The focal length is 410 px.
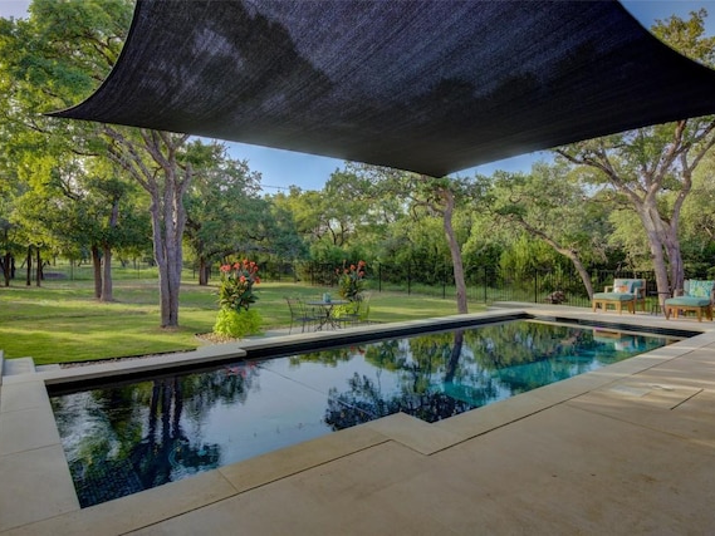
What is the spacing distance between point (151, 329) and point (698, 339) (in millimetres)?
9379

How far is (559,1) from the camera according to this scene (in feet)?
5.87

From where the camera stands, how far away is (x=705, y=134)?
9099mm

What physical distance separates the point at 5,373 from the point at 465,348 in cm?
616

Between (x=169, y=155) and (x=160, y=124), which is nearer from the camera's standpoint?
(x=160, y=124)

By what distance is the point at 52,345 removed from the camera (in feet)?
21.4

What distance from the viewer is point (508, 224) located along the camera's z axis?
1163cm

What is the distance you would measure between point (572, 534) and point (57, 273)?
39.2 m

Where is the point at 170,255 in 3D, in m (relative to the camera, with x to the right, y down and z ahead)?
(-3.80, -0.25, 8.17)

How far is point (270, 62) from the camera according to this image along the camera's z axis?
225 centimetres

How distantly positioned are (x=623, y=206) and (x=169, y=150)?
37.7 ft

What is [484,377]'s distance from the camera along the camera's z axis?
5.21 metres

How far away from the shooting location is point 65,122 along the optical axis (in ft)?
22.2

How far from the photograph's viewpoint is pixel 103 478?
2.66m

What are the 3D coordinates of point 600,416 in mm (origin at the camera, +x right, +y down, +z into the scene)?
(1852, 1135, 3140)

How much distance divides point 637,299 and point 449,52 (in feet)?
30.6

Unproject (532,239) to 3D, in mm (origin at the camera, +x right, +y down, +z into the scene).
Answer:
(6239, -1031, 14652)

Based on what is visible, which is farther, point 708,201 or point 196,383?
point 708,201

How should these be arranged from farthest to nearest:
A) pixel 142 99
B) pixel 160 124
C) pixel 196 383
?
pixel 196 383 > pixel 160 124 > pixel 142 99

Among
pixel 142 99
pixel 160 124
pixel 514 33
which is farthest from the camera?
pixel 160 124

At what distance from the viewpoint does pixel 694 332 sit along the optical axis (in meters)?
6.93

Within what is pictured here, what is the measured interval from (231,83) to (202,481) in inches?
89.6
